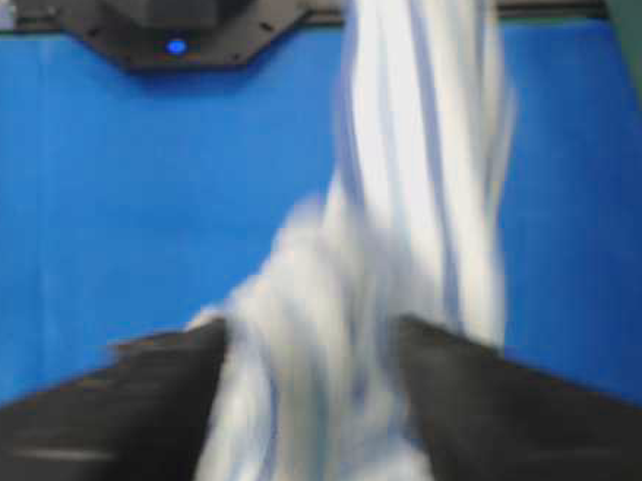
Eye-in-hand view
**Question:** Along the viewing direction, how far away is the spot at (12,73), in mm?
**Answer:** That's 668 mm.

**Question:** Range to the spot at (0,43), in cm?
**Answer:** Approximately 68.3 cm.

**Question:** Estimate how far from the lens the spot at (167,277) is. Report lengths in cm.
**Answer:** It's 58.8 cm away.

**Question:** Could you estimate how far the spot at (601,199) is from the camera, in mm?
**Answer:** 647 mm.

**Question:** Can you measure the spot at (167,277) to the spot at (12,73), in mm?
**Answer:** Estimated: 201 mm.

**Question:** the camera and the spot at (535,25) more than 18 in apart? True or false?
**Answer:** True

